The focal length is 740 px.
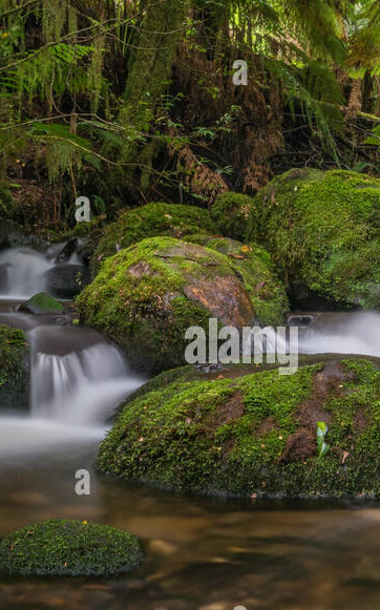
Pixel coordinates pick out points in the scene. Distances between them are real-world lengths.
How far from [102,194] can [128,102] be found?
127cm

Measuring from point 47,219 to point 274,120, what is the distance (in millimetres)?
3592

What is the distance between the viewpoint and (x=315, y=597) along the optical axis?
312cm

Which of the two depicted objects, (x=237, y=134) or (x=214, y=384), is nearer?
(x=214, y=384)

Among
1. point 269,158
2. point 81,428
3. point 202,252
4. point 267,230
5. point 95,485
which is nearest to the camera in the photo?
point 95,485

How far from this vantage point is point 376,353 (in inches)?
278

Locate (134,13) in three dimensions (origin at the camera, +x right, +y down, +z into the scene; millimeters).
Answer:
(-601, -3277, 9010)

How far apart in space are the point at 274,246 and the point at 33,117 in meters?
3.62

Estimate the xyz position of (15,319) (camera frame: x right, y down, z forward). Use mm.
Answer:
(-1649, 166, 7225)

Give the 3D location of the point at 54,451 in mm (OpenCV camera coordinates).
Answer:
(-973, 1069, 5331)

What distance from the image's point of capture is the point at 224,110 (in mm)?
10829

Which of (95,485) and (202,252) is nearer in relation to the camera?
(95,485)

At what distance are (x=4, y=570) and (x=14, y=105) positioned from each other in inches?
257

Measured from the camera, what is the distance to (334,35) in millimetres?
11128

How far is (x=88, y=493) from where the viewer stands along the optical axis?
4.52 meters

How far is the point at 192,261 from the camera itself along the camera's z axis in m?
6.67

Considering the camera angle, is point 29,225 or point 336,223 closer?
point 336,223

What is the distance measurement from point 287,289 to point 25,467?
3892 millimetres

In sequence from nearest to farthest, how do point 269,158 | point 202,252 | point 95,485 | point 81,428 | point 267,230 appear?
point 95,485 < point 81,428 < point 202,252 < point 267,230 < point 269,158

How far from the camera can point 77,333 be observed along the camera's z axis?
6.61 m

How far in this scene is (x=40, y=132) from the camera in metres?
7.68

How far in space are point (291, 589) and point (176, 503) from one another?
115cm

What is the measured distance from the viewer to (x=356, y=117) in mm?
13002
